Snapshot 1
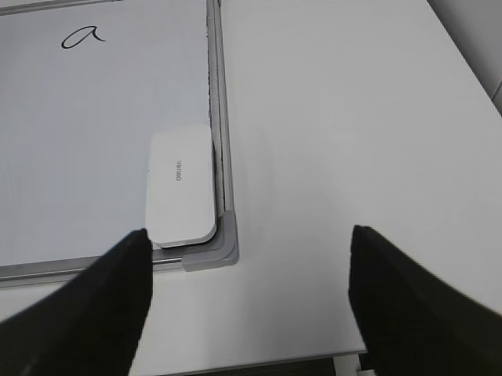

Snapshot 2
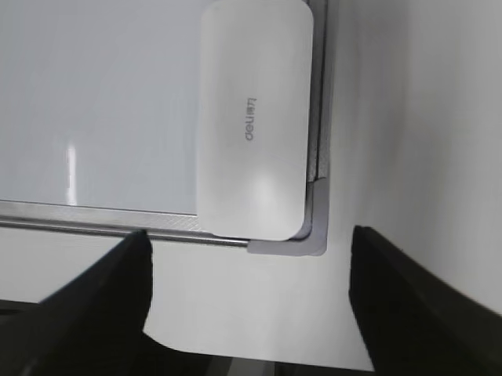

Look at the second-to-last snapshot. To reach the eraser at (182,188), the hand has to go left.
